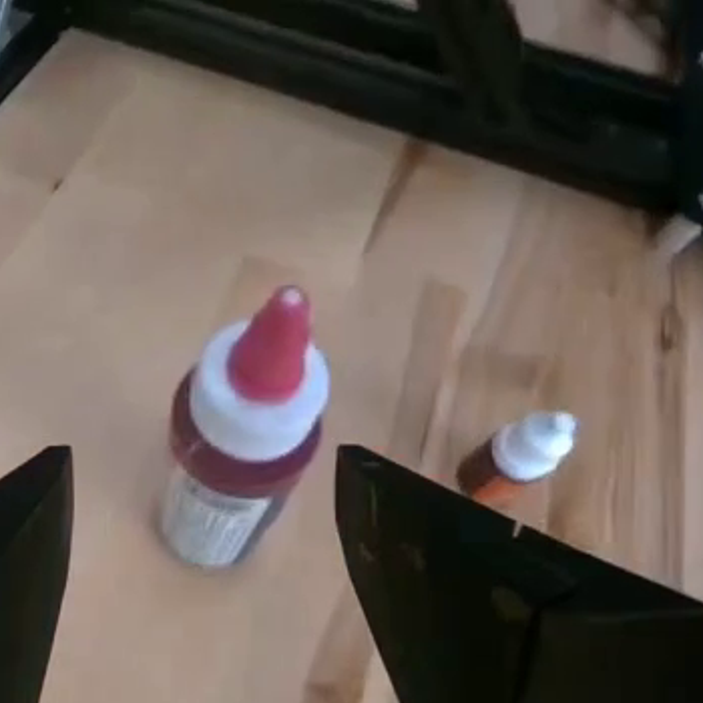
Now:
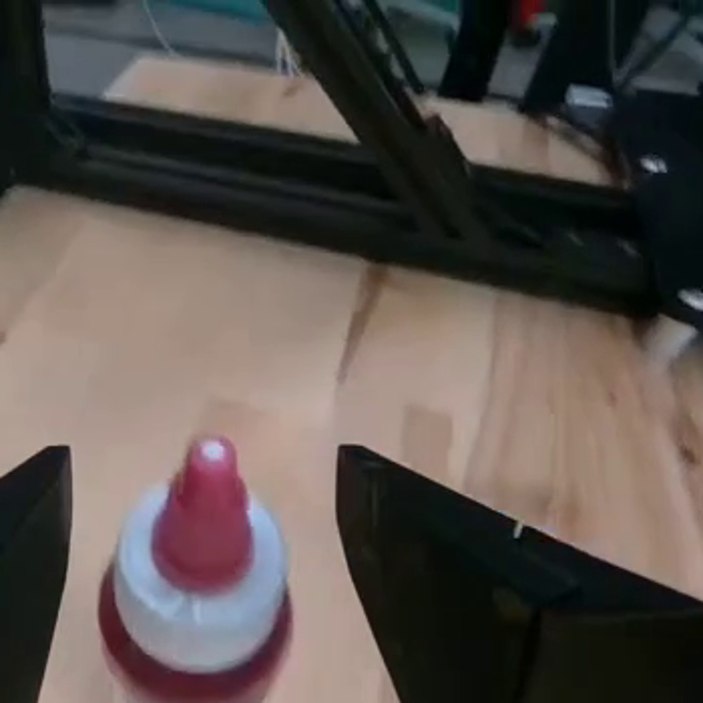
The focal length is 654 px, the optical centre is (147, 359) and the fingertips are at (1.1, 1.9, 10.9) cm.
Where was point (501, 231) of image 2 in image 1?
[542, 117]
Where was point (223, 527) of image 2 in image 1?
[287, 356]
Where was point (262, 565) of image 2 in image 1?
[308, 393]
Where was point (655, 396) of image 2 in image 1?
[651, 287]
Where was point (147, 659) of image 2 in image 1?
[207, 446]
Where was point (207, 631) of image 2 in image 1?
[258, 432]
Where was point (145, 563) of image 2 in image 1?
[220, 374]
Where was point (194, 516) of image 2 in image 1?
[265, 344]
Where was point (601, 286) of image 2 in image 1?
[626, 179]
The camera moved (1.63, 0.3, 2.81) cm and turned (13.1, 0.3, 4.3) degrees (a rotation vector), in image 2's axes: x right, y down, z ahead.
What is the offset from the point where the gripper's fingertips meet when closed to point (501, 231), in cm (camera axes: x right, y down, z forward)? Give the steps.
Match in image 1: (542, 117)
Lens distortion: small, but there's too little parallax to triangulate reliably
Estimated depth ~ 29.1 cm
Right of the camera = (x - centre x) * depth / focal length = (501 - 147) * 29.1 / 654 = 15.8 cm
Down from the camera = (y - centre y) * depth / focal length = (231 - 359) * 29.1 / 654 = -5.7 cm
From the fingertips = (right, down, depth) - fingertips = (15.8, -5.7, 29.1) - (1.1, 1.9, 10.9) = (14.7, -7.6, 18.2) cm
Would closing now pinch that exact spot? no
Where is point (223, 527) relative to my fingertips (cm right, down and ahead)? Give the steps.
Match in image 1: (287, 356)
Lens distortion: small
Corrected for the turn = (287, 356) rotated by (-13.1, -0.3, -4.3) degrees = (292, 497)
Disparity in x = 292 - 223 = 69 px
Pixels from centre = 292 - 147 = 145 px
Depth = (focal length * move right - pixels from centre * move ahead) / disparity = (654 * 1.63 - 145 * 2.81) / 69 = (1066.02 - 407.45) / 69 = 658.57 / 69 = 9.5 cm
Right of the camera = (x - centre x) * depth / focal length = (223 - 147) * 9.5 / 654 = 1.1 cm
Down from the camera = (y - centre y) * depth / focal length = (527 - 359) * 9.5 / 654 = 2.4 cm
From the fingertips = (right, down, depth) - fingertips = (1.1, 2.4, 9.5) - (1.1, 1.9, 10.9) = (0.0, 0.5, -1.4) cm
Would closing now pinch that exact spot? yes
